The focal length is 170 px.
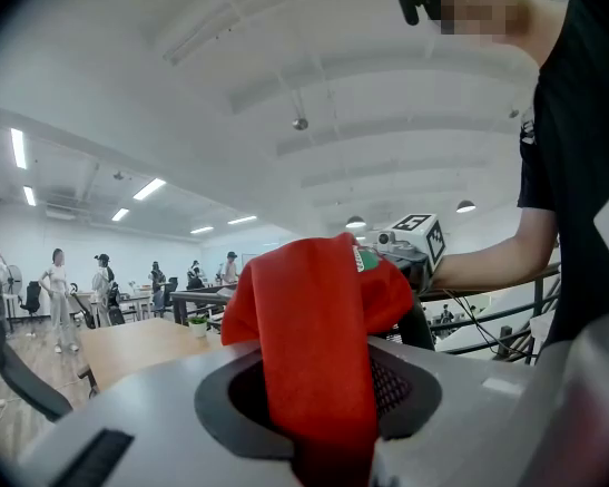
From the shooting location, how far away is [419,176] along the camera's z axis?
4.058 metres

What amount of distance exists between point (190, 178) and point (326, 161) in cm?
303.5

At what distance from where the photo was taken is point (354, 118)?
2664mm

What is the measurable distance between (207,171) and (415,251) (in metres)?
2.474

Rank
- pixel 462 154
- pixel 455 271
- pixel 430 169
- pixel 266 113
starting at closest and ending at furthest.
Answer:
pixel 455 271, pixel 266 113, pixel 462 154, pixel 430 169

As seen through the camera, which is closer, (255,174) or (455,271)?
(455,271)

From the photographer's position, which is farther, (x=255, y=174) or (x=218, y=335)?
(x=255, y=174)

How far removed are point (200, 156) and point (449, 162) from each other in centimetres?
546.3

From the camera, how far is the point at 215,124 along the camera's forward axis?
199.2cm

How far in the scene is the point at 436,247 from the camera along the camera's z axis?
0.218 metres

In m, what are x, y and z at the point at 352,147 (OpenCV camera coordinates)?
(1.037, -2.150, 3.382)

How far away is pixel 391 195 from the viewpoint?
504.0 cm

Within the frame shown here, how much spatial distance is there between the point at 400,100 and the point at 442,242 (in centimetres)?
347.5

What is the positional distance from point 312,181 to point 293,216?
3.680 feet

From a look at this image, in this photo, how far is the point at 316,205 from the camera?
5.718m

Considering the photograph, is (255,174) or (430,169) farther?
(430,169)

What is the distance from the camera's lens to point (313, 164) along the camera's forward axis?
3.920m

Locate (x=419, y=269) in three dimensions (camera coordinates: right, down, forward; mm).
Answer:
(162, 36, 207)

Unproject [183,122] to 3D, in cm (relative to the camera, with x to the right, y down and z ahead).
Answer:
(-142.6, -140.6, 150.0)

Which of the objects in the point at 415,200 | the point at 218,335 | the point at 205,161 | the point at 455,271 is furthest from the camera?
the point at 415,200

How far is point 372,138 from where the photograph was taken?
310.0 centimetres

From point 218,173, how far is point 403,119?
3.452 metres

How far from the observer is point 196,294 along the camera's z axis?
1.353 metres
